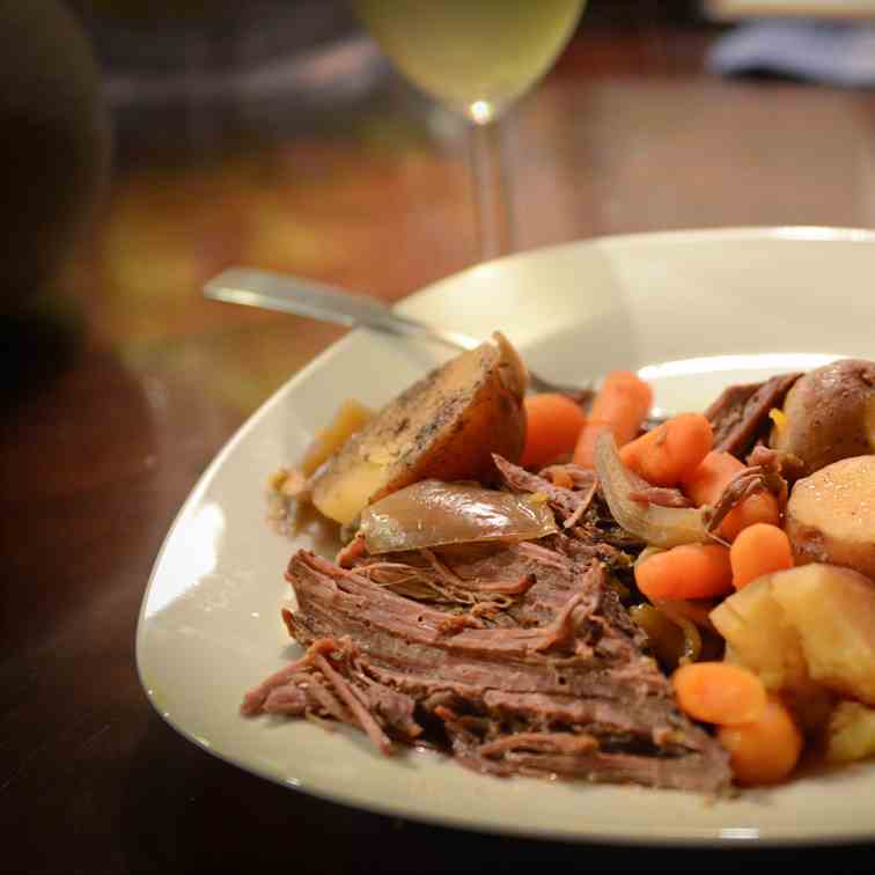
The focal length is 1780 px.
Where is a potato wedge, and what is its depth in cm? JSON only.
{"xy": [432, 432], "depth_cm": 44.7}
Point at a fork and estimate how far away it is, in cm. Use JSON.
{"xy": [343, 313], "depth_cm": 54.8}
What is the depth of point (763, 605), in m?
0.380
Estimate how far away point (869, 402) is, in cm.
42.8
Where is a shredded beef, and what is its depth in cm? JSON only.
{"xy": [493, 668], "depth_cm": 39.2}
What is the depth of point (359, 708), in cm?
39.1
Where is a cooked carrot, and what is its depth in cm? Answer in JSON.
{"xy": [714, 487], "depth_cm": 43.1}
